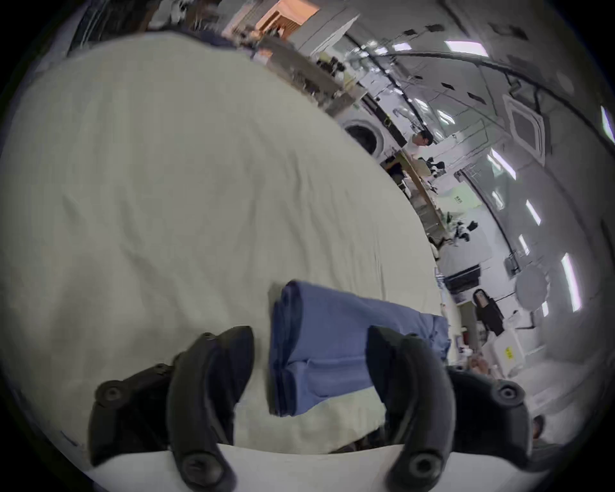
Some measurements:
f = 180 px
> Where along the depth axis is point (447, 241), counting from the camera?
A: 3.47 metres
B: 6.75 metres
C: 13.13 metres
A: 3.47 metres
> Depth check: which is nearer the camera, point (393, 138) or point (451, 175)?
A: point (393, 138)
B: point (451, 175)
A: point (393, 138)
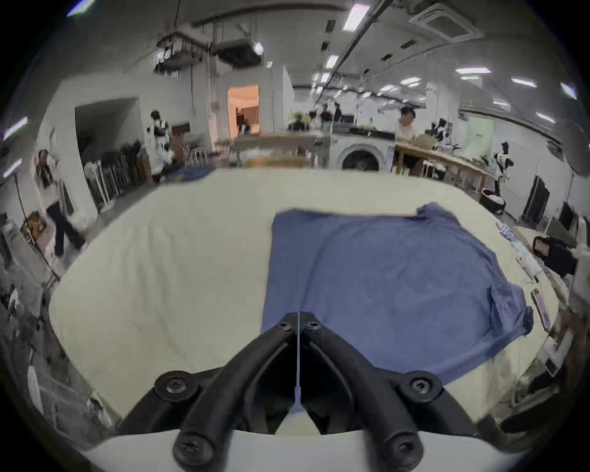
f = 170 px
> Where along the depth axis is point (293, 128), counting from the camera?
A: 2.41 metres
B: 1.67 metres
A: 2.41 metres
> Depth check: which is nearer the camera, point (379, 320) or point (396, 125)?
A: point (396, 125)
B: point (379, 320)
B: point (379, 320)
